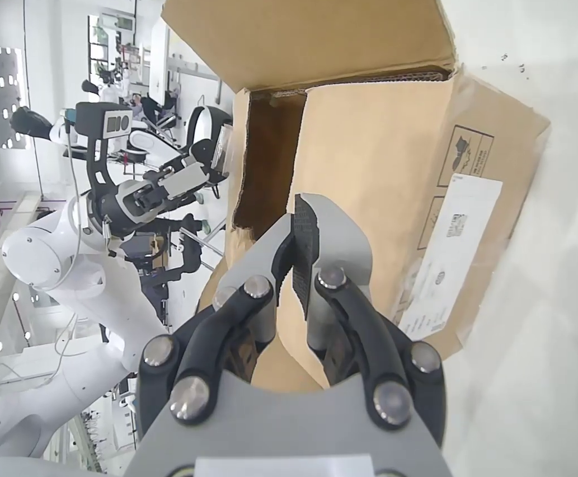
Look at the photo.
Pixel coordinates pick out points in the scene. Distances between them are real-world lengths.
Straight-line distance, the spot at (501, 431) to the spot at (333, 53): 370 millimeters.
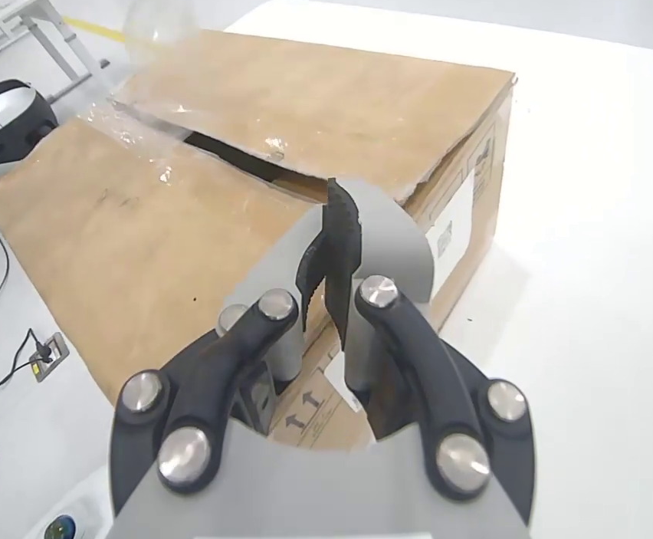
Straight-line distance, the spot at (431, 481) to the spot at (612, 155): 388 millimeters.
